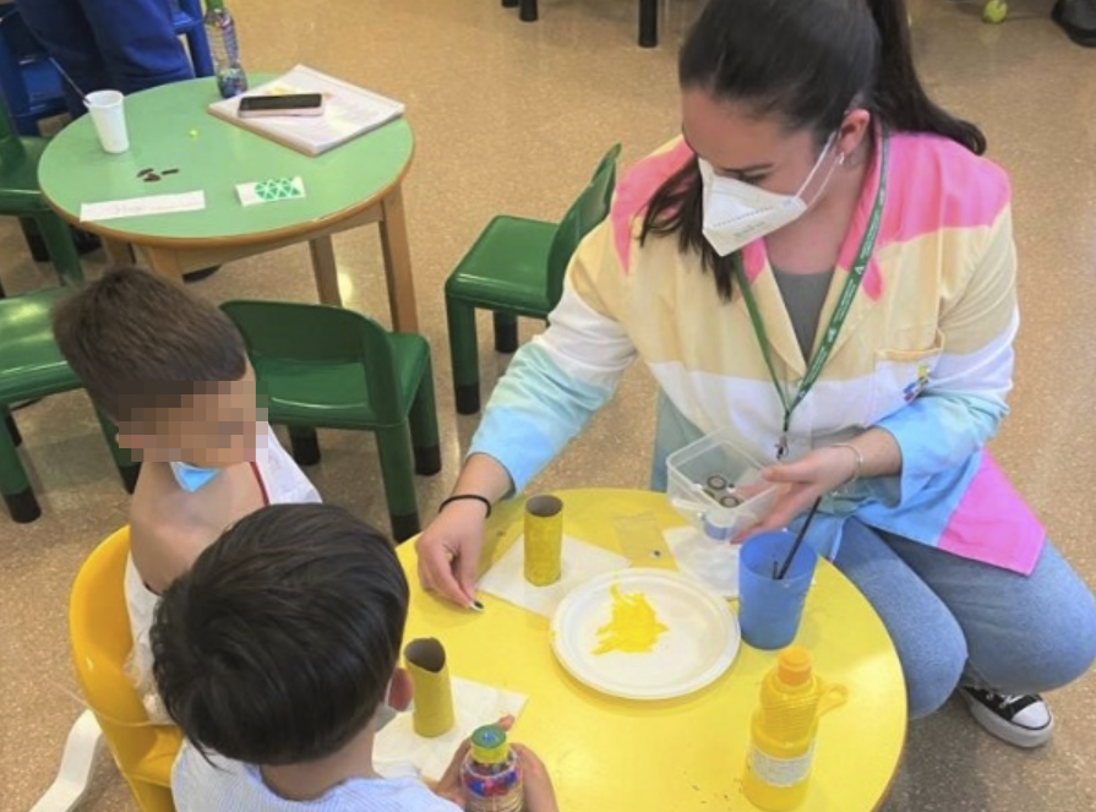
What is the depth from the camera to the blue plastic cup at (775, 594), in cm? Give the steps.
Edges: (777, 530), (777, 649)
Real size across the line of sight ≈ 12.9 cm
Size in pixels = 649 − 530 = 119 px
Focal length ≈ 1140 px
Distance = focal length × real size ÷ size in pixels = 1140 × 12.9 ÷ 119 = 123.6 cm
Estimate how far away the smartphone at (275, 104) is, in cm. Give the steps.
Edges: (238, 105), (322, 104)
Real size across the line of sight ≈ 18.5 cm
Size in pixels = √((322 − 238)² + (105 − 104)²) = 84 px
Distance = focal length × real size ÷ size in pixels = 1140 × 18.5 ÷ 84 = 251.1 cm
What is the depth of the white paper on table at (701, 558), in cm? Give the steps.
Edges: (664, 534), (738, 580)
Real size across the line of sight ≈ 10.6 cm
Size in pixels = √((738 − 664)² + (580 − 534)²) = 87 px
Distance = focal length × real size ÷ size in pixels = 1140 × 10.6 ÷ 87 = 138.9 cm
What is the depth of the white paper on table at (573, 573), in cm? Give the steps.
Edges: (479, 589), (629, 563)
Real size across the line of sight ≈ 18.4 cm
Size in pixels = √((629 − 479)² + (589 − 563)²) = 152 px
Distance = focal length × real size ÷ size in pixels = 1140 × 18.4 ÷ 152 = 138.0 cm
